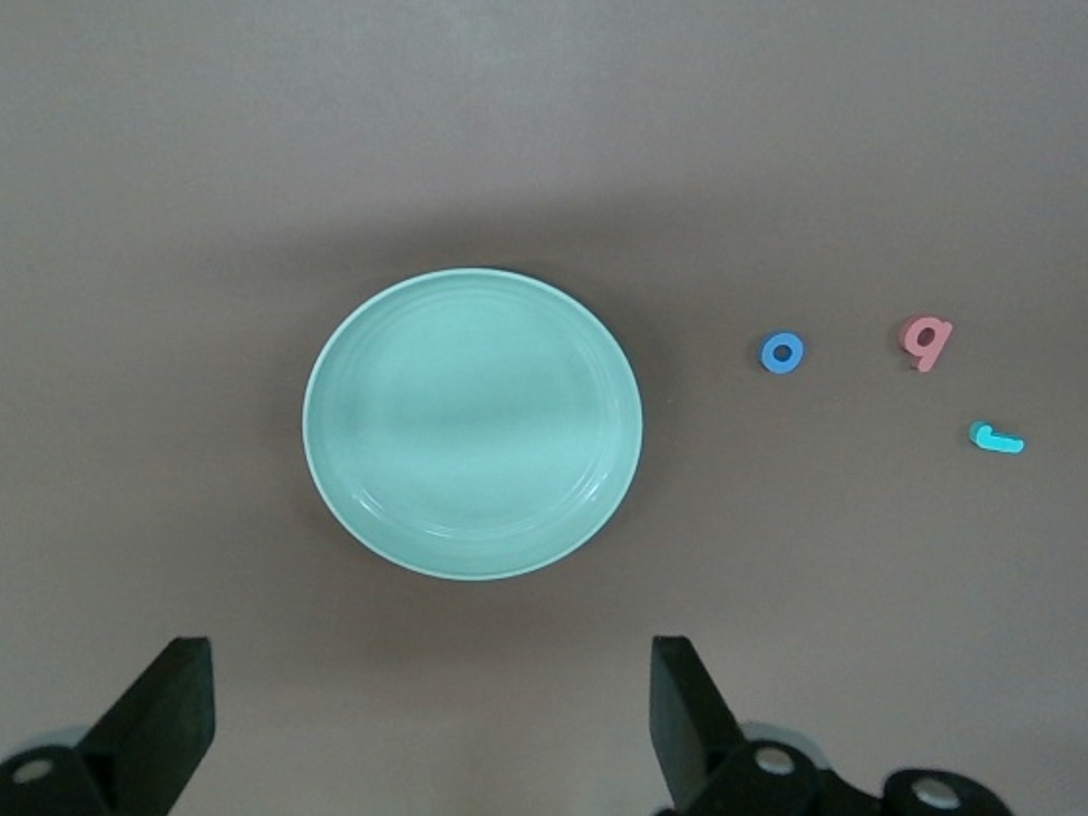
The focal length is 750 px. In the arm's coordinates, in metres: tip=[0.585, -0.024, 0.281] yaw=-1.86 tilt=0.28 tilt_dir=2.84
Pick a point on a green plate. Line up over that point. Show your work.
Green plate: at (472, 401)
Going straight down, the gripper lands at: (463, 305)
Gap right in the picture ≈ 0.004 m
Gap up in the picture ≈ -0.059 m
Picture right, in the arm's axes = (cos(yaw), sin(yaw)) = (cos(-1.86), sin(-1.86)) = (-0.285, -0.958)
Picture up, in the arm's axes = (-sin(yaw), cos(yaw)) = (0.958, -0.285)
Move = gap right × picture right + gap up × picture up = 0.004 × (-0.285, -0.958) + (-0.059) × (0.958, -0.285) = (-0.058, 0.013) m
Goal = tip + move = (0.585, -0.024) + (-0.058, 0.013) = (0.527, -0.011) m
Length of the move = √((-0.058)² + 0.013²) = 0.059 m
Lined up to begin with (within 0.02 m)? 0.059 ≥ 0.02, so no
